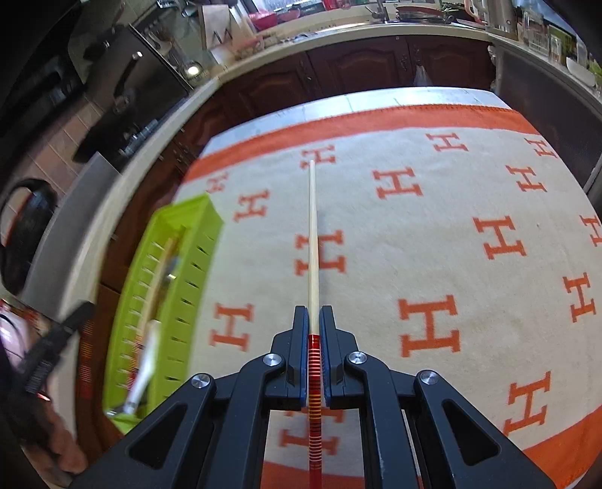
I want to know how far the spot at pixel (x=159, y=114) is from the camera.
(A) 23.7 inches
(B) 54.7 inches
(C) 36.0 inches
A
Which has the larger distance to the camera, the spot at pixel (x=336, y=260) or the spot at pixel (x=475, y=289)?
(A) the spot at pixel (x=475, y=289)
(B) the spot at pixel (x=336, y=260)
B
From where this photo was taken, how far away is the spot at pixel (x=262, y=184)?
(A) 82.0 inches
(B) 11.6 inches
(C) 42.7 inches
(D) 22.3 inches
B
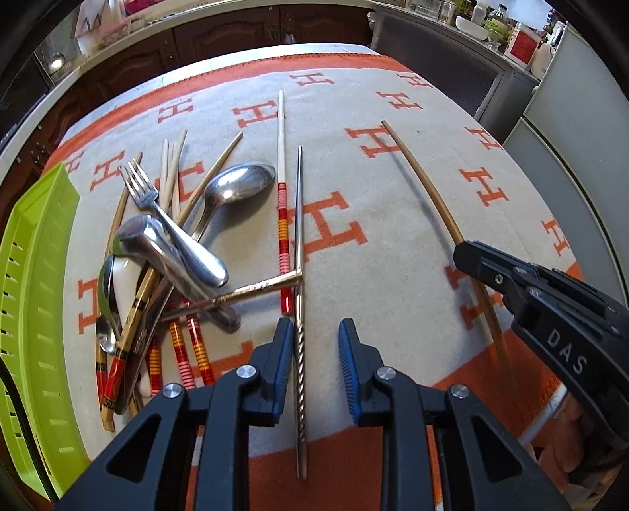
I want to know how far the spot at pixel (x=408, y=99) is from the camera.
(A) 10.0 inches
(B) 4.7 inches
A
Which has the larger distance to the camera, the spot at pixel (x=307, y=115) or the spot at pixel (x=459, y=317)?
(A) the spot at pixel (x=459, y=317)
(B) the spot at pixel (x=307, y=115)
B
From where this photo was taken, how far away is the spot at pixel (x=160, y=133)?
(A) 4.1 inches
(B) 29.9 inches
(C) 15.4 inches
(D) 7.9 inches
D
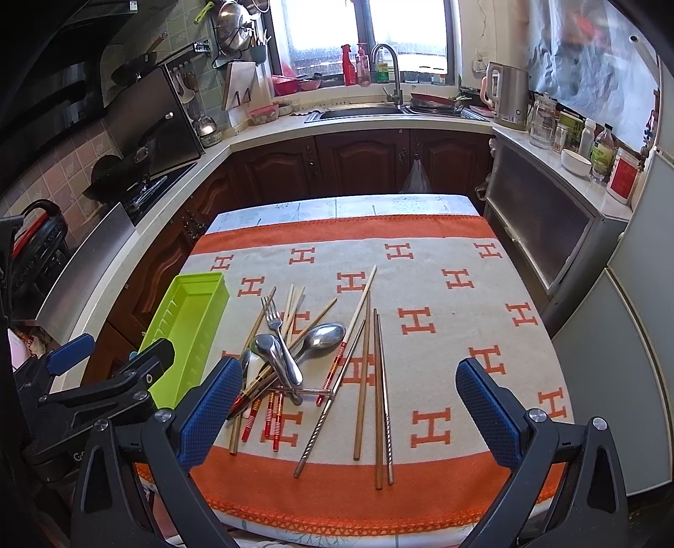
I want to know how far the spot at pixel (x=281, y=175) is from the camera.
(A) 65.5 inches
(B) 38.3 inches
B
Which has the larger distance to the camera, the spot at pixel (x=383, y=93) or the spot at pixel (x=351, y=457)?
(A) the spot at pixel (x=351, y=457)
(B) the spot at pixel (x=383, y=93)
B
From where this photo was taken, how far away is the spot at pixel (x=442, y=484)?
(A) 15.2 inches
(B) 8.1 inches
B
